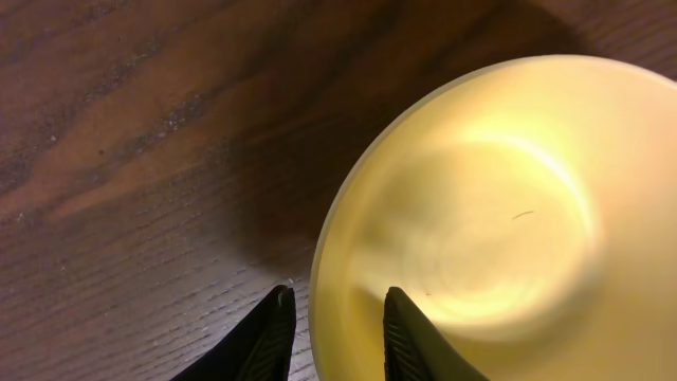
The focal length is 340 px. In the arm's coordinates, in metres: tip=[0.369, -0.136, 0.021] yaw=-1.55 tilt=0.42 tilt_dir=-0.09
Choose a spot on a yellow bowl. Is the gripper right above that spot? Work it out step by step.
Yellow bowl: at (497, 212)
Going straight down, the gripper lands at: (334, 315)
Offset right in the picture ≈ 0.057 m
Offset up in the picture ≈ 0.027 m
Picture right, in the arm's axes = (cos(yaw), sin(yaw)) = (cos(-1.55), sin(-1.55)) = (0.021, -1.000)
Picture up, in the arm's axes = (-sin(yaw), cos(yaw)) = (1.000, 0.021)
Move = offset right × picture right + offset up × picture up = 0.057 × (0.021, -1.000) + 0.027 × (1.000, 0.021) = (0.028, -0.056) m
Goal = tip + move = (0.369, -0.136) + (0.028, -0.056) = (0.397, -0.192) m
Length of the move = √(0.028² + (-0.056)²) = 0.063 m
Lined up (within 0.02 m)? 0.063 ≥ 0.02, so no
